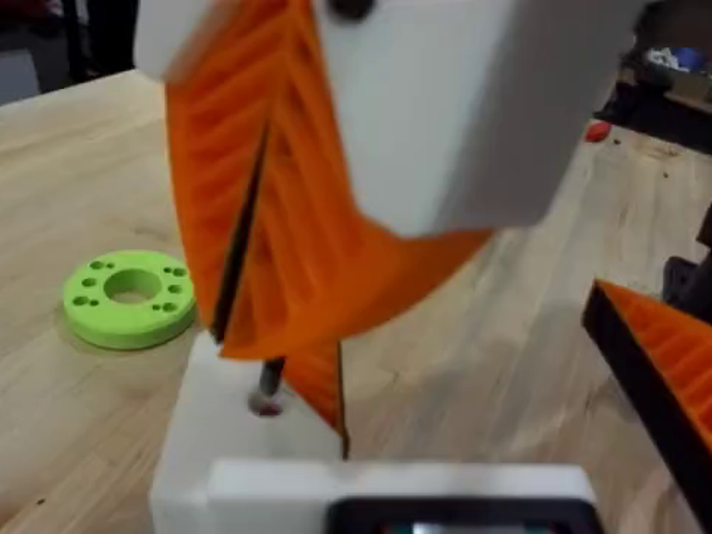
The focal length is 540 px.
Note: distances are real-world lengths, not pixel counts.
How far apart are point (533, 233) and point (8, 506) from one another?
0.495 m

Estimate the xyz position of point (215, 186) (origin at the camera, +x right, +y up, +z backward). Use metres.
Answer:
(-0.032, 0.018, -0.122)

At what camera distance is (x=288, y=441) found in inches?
4.74

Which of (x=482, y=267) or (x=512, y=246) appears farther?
(x=512, y=246)

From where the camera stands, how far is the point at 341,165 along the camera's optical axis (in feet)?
0.300

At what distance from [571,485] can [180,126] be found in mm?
109

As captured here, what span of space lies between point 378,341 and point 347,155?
324 millimetres

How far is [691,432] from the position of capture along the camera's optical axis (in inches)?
6.67

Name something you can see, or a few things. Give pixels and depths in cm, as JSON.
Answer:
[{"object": "holder", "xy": [217, 444], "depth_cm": 10.0}]

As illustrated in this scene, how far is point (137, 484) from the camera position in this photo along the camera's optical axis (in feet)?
0.926

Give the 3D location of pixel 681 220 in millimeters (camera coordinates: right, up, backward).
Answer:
(386, 55, -655)

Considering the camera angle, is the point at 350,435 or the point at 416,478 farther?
the point at 350,435

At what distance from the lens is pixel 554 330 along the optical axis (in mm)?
448

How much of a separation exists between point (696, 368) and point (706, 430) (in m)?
0.032

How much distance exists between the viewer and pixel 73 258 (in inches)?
16.16

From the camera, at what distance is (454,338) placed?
1.370 feet

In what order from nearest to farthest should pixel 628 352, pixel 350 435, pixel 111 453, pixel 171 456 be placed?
pixel 171 456 → pixel 628 352 → pixel 111 453 → pixel 350 435

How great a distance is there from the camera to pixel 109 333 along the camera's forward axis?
1.110 feet
